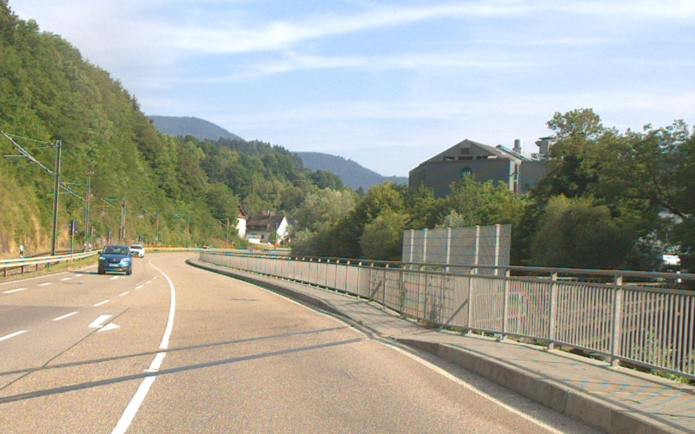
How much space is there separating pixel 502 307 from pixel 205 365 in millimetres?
6292

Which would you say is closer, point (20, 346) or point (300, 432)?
point (300, 432)

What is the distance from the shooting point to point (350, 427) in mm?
9246

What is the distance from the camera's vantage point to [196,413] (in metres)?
9.85

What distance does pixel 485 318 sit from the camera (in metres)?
19.2

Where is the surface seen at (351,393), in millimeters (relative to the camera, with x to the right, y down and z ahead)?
(42, 1883, 11415)

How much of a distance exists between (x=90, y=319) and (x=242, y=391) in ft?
35.7

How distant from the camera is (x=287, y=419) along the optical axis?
9.57m

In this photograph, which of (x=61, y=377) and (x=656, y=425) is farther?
(x=61, y=377)

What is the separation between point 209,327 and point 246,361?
5.56 metres

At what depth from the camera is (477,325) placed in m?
19.6

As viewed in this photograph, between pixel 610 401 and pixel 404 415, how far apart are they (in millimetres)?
1931

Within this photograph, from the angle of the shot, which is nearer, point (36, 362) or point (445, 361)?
point (36, 362)

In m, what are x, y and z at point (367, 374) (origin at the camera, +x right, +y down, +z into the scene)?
(0.26, 1.95, 13.24)

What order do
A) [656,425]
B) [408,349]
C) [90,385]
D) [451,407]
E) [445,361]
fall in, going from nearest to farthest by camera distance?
[656,425], [451,407], [90,385], [445,361], [408,349]

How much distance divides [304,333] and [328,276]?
19488 millimetres

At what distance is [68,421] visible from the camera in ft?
30.2

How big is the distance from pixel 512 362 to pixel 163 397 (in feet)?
15.0

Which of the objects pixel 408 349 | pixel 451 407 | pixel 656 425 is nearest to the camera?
pixel 656 425

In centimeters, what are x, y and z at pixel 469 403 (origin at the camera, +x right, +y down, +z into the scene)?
(129, 189, 1084)

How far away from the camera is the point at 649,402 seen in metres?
9.69

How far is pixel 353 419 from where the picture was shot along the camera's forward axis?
9.78 metres

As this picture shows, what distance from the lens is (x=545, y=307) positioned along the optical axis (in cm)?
1605
